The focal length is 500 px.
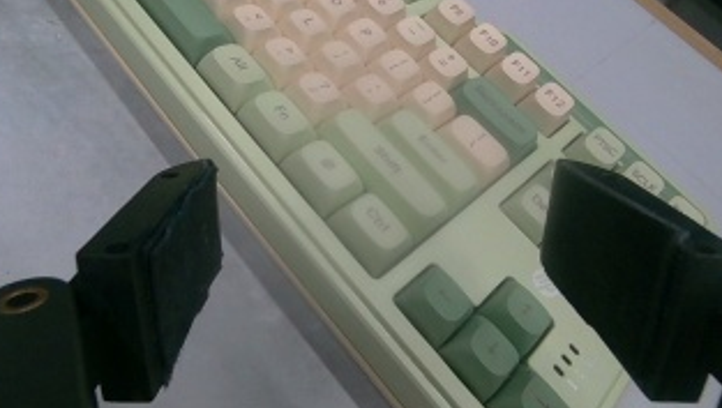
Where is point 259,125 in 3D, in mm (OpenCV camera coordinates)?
(-33, -25, 159)

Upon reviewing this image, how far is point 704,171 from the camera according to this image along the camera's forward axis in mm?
293

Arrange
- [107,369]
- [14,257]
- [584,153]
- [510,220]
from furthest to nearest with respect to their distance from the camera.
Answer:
[584,153], [510,220], [14,257], [107,369]

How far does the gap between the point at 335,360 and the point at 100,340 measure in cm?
9.4

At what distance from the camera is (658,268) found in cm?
7.6

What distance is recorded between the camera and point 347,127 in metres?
0.165

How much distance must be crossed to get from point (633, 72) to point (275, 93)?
0.266 metres

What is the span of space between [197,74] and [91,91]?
0.040 metres

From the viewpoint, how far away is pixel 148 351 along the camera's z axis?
0.070m

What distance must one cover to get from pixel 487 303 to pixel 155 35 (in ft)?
0.464

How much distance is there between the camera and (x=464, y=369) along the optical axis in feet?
0.462

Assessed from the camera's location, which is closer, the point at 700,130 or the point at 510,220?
the point at 510,220

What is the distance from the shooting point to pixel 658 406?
0.628 ft

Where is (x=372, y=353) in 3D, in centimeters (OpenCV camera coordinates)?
(0.3, 4.3, 14.6)

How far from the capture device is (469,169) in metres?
0.175

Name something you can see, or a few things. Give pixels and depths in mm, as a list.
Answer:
- arrow keys [483,335]: 143 mm

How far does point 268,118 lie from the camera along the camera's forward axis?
0.157 meters

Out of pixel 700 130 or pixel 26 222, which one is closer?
pixel 26 222
